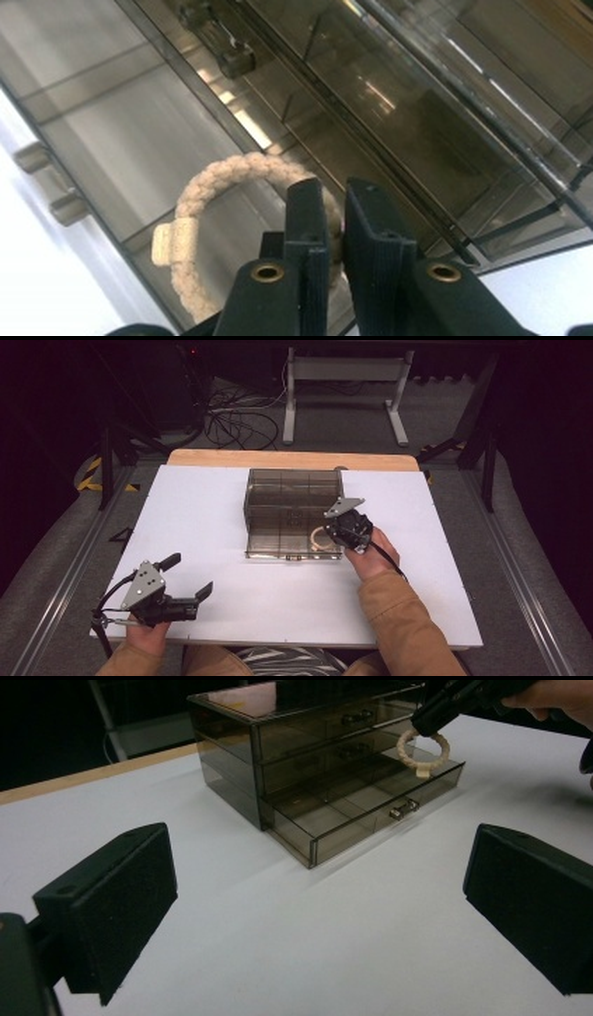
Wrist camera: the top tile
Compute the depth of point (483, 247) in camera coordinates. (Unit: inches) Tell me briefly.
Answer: The camera sees point (483, 247) at a depth of 4.0 in.
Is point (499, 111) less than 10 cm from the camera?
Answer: Yes
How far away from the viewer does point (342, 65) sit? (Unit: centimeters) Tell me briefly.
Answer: Relative to the camera, point (342, 65) sits at a depth of 10.8 cm.
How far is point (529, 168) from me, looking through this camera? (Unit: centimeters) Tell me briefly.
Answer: Point (529, 168) has a depth from the camera of 7.9 cm.
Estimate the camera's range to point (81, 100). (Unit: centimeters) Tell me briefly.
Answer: The distance from the camera to point (81, 100) is 17.3 cm.
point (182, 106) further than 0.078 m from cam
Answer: Yes
